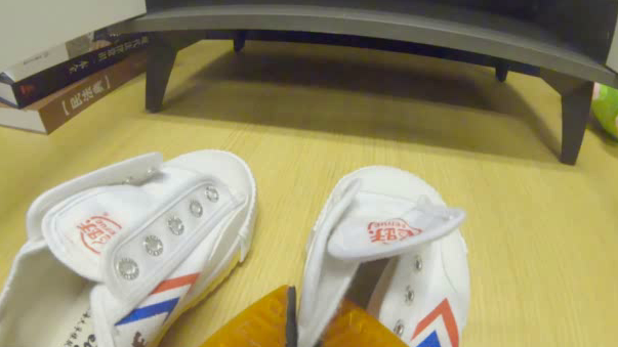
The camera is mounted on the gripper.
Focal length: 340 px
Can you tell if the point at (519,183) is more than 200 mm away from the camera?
Yes.

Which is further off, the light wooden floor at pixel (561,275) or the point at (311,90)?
That's the point at (311,90).

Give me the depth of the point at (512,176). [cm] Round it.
Estimated at 26 cm.

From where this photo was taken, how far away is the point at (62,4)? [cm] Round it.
Looks like 15 cm.

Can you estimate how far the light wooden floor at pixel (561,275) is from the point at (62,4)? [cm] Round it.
Just about 42 cm.

